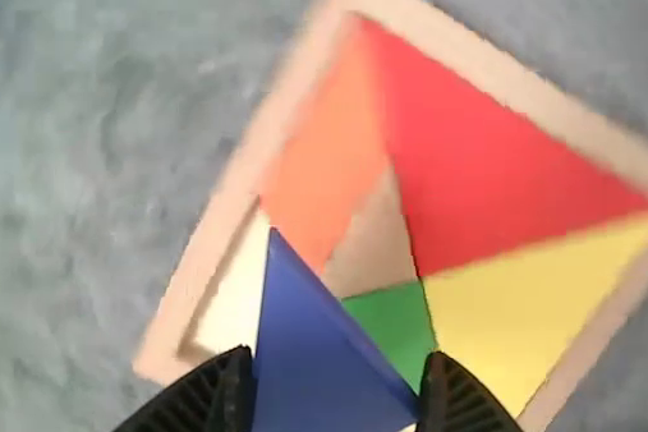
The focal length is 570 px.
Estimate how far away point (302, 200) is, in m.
0.153
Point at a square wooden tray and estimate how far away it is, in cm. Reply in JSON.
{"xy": [601, 141], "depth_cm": 15.0}
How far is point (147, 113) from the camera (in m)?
0.152
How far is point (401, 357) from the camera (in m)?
0.168
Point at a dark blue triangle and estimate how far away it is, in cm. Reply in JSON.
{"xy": [307, 380], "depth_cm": 11.6}
